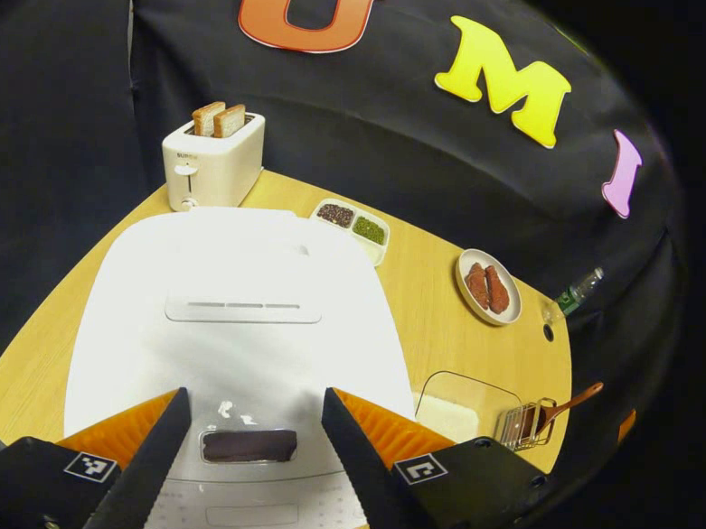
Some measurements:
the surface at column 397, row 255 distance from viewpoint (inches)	21
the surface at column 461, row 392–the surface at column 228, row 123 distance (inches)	23
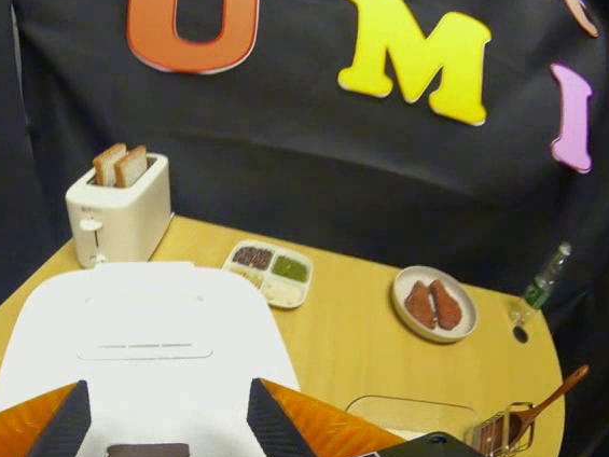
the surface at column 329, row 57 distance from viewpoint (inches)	24
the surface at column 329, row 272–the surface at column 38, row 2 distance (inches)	36
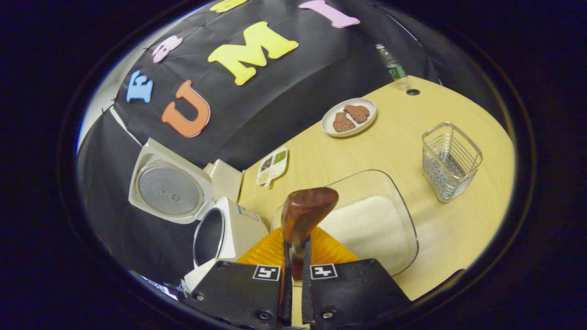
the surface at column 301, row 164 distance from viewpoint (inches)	19
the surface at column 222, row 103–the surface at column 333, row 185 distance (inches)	26
